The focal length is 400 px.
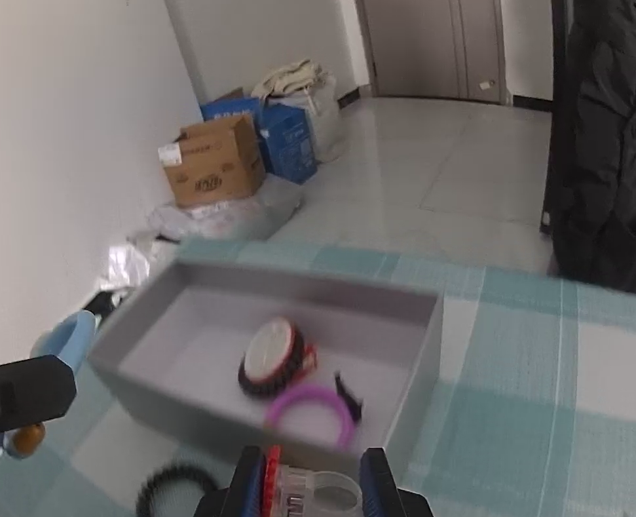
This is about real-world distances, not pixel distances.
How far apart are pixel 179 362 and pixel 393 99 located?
2.457 metres

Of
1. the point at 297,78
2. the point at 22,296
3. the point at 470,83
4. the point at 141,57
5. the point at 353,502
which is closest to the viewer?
the point at 353,502

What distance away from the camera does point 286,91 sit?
1398 mm

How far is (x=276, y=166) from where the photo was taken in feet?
4.444

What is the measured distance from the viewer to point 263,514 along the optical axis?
9.0cm

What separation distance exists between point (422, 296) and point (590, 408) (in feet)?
0.394

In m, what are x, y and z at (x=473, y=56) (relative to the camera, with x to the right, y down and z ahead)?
(0.879, -1.239, 2.045)

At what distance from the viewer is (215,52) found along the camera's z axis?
54.52 inches

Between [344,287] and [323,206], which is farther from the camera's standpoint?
[323,206]

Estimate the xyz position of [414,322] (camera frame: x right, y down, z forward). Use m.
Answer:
(0.051, 0.032, 0.206)

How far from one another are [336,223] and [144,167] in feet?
2.053

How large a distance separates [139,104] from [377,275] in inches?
44.12

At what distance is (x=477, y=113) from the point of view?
6.614 ft

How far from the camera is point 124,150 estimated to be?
109.8 centimetres

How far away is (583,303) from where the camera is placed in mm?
246

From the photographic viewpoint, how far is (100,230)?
1065mm

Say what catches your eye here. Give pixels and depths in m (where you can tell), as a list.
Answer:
- dark bead ring [273, 358]
- red ornament [304, 492]: 0.100 m
- purple bracelet [312, 417]
- teal checked cloth [534, 397]: 0.196 m
